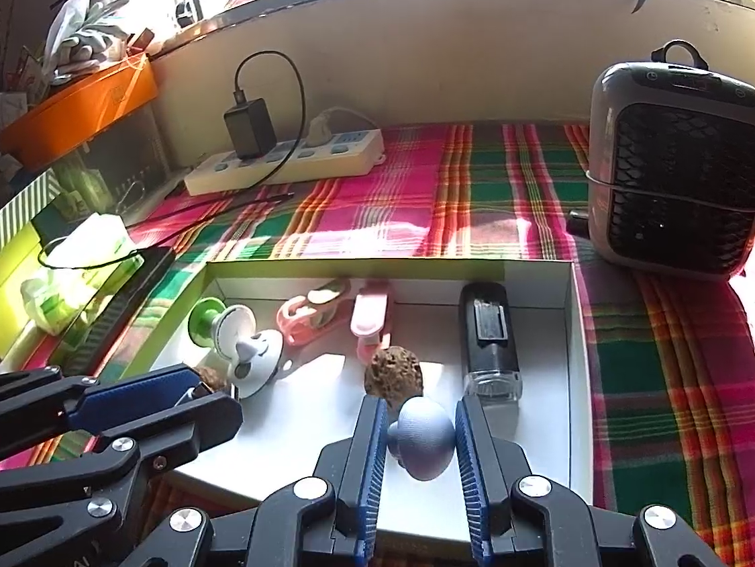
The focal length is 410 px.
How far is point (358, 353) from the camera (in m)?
0.217
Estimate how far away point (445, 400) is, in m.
0.197
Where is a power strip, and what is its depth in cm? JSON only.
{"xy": [350, 152], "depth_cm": 40.0}
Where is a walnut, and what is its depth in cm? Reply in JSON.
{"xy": [394, 376], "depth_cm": 18.0}
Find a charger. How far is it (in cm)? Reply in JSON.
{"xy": [253, 137], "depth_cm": 42.3}
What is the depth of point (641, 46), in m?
0.369
